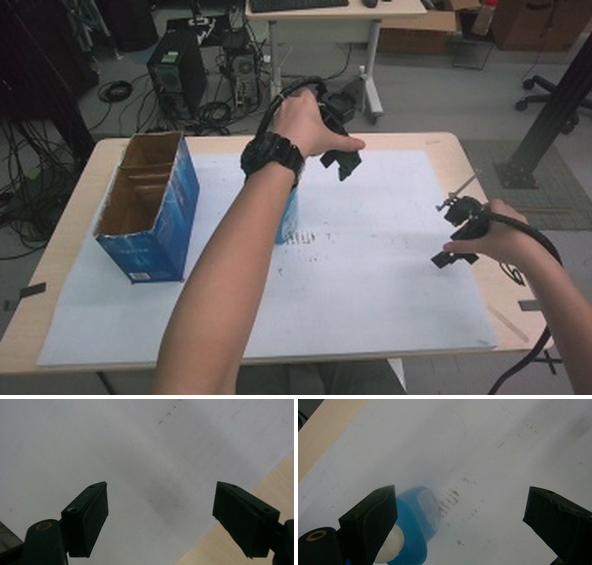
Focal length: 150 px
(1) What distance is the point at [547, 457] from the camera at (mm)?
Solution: 289 millimetres, roughly.
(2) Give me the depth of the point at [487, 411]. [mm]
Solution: 294 millimetres.
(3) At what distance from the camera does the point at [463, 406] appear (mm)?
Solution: I'd estimate 296 millimetres.
